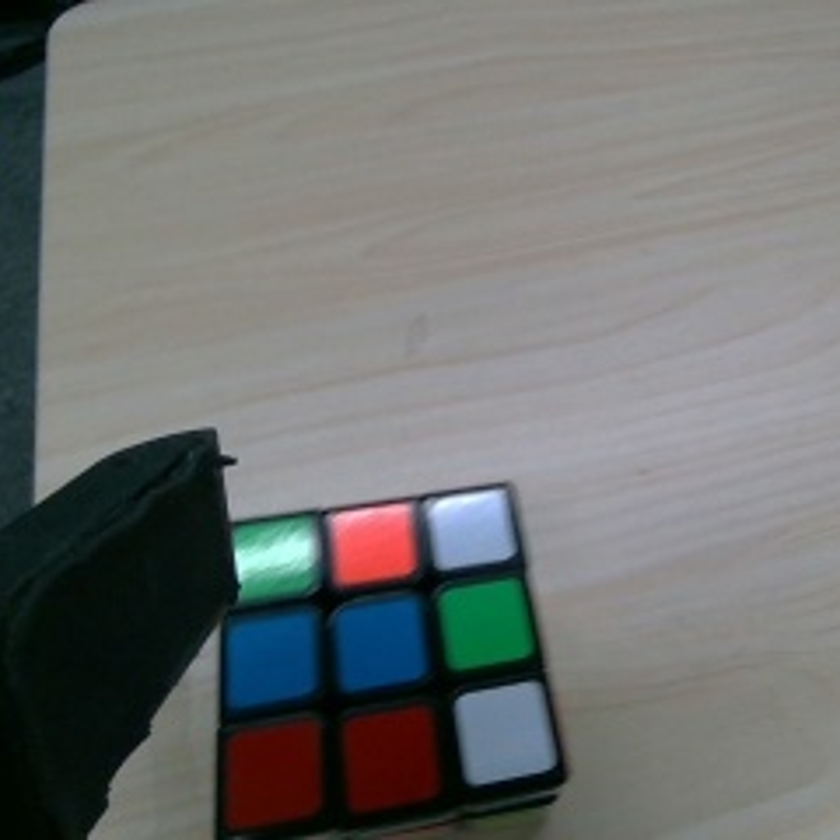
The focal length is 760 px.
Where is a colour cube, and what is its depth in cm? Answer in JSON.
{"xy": [390, 712], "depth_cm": 12.8}
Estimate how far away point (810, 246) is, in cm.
27.0
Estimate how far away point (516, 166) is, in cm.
28.6
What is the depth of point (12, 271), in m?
1.054
